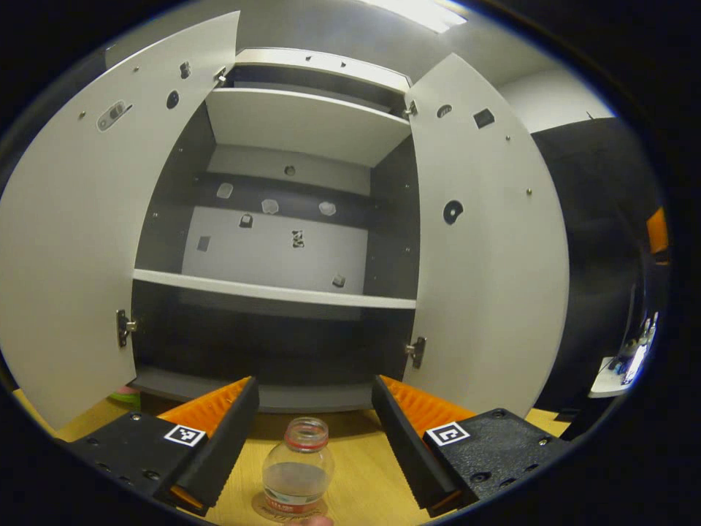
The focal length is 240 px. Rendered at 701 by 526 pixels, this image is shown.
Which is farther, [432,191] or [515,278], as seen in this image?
[432,191]

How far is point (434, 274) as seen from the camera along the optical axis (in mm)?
359

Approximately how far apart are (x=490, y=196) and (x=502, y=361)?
0.23 meters

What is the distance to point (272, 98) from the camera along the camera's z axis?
36.6 cm

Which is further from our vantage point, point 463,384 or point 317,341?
point 317,341

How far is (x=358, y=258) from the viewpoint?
65.4 centimetres

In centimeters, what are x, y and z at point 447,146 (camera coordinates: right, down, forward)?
(17.9, -22.7, 33.7)

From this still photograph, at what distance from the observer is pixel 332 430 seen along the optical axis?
38.0 centimetres

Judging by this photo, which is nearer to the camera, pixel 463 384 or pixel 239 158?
pixel 463 384

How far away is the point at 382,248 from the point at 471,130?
37.2 cm

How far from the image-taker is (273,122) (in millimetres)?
457

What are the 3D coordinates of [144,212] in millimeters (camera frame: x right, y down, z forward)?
(-299, -89, 236)

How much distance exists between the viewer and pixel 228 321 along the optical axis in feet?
1.58

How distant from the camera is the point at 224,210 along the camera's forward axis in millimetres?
529

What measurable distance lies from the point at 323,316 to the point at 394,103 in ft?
2.30

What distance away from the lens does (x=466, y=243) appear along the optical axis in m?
0.30

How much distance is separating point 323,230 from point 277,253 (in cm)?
14.3
